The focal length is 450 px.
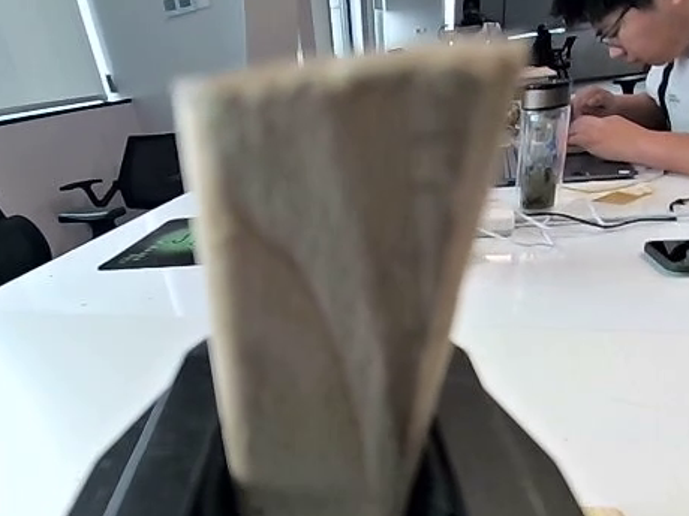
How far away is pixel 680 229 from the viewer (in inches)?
21.41

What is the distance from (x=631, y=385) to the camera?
0.32m

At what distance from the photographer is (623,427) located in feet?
0.95

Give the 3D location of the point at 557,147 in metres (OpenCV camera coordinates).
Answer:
(0.297, -0.151, 0.690)

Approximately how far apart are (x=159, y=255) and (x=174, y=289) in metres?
0.15

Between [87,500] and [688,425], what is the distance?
1.139ft

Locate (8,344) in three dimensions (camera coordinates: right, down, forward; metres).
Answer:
(-0.392, 0.100, 0.495)

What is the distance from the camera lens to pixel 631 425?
29.0 cm

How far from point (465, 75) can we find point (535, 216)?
642mm

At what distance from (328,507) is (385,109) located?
49mm

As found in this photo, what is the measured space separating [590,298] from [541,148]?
324 mm

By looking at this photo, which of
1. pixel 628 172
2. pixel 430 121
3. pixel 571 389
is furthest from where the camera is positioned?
pixel 628 172

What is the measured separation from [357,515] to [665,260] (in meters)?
0.52

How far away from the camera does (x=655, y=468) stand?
0.849ft

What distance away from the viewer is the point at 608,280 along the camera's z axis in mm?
464

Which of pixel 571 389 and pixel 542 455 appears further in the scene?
pixel 571 389

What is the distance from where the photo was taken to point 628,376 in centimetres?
33.4

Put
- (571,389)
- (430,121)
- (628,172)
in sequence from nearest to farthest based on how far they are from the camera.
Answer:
(430,121) < (571,389) < (628,172)

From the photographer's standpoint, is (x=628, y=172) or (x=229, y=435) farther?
(x=628, y=172)

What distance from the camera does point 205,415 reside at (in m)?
0.06

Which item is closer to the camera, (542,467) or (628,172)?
(542,467)

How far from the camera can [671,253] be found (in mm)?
481

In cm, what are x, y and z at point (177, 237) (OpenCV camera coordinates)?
(-29.3, -3.7, 78.8)
